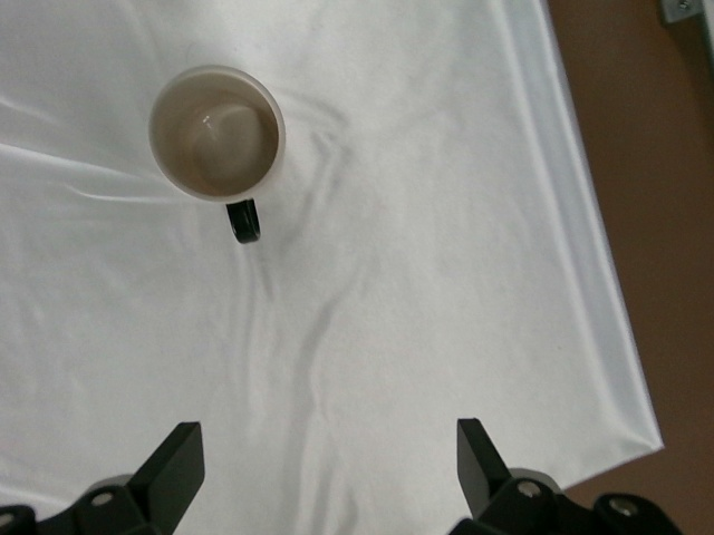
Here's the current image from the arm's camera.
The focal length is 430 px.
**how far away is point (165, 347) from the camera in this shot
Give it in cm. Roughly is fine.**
I'd estimate 40 centimetres.

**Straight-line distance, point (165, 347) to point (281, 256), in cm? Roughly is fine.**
Best guess: 14 centimetres.

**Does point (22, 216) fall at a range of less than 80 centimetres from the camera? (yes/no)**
yes

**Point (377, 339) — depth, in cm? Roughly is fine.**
It's roughly 42 centimetres from the lens.

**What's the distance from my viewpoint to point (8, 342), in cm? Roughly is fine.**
Point (8, 342) sits about 38 centimetres away.

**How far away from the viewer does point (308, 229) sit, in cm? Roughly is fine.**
Its depth is about 40 centimetres.

